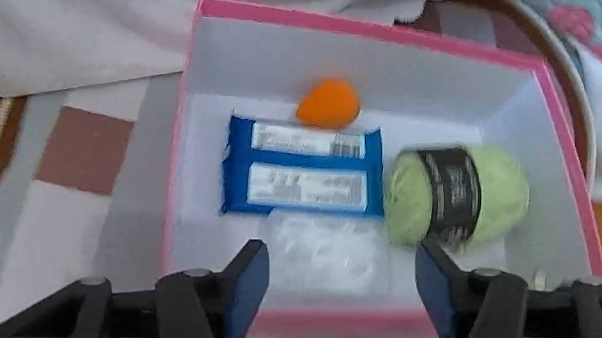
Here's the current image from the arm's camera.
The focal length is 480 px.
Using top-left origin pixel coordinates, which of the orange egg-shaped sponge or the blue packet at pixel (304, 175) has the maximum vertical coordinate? the blue packet
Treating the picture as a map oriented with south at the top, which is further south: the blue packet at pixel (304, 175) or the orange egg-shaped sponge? the orange egg-shaped sponge
